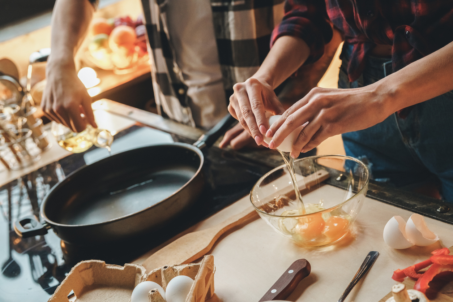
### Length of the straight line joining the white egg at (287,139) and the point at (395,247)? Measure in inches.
8.0 in

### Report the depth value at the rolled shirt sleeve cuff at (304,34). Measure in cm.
99.5 cm

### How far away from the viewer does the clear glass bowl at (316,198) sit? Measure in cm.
90.3 cm

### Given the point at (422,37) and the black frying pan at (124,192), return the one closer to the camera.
The point at (422,37)

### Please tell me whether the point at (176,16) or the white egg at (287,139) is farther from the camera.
The point at (176,16)

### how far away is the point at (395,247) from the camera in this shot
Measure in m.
0.754 m

